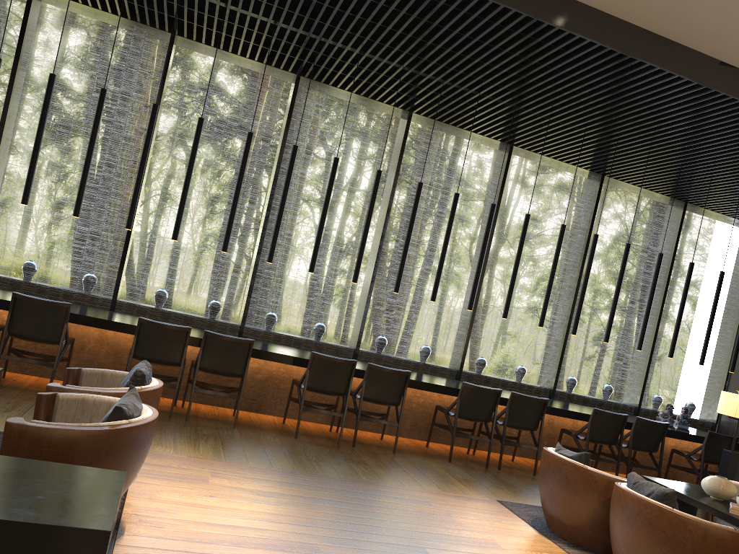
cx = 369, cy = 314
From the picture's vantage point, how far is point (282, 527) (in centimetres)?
367

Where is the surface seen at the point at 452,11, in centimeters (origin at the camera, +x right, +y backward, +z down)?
(76, -585, -278)

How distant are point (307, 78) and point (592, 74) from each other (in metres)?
3.47

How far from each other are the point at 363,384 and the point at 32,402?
113 inches

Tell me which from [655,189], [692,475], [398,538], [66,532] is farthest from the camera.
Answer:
[655,189]

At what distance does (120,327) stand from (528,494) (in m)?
4.10

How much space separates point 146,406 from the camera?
3254 mm

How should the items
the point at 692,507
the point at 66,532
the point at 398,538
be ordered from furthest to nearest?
the point at 692,507 → the point at 398,538 → the point at 66,532

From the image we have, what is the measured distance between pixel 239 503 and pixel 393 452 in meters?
2.61

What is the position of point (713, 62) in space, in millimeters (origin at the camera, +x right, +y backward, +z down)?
(3046, -5659, -2237)

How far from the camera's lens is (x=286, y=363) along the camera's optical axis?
21.2ft

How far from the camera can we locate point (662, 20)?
207 inches

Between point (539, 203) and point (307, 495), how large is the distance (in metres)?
6.04

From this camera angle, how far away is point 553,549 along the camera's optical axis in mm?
4406

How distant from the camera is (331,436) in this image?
21.2 ft

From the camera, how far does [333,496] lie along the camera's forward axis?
14.7ft

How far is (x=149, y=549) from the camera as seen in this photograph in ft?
9.89

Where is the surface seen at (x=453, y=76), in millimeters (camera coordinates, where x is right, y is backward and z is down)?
(886, -6736, -2518)

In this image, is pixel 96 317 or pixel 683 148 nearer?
pixel 96 317

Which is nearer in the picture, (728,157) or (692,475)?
(728,157)

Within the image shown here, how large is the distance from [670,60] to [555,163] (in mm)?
3413

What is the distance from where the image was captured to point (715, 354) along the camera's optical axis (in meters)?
9.97
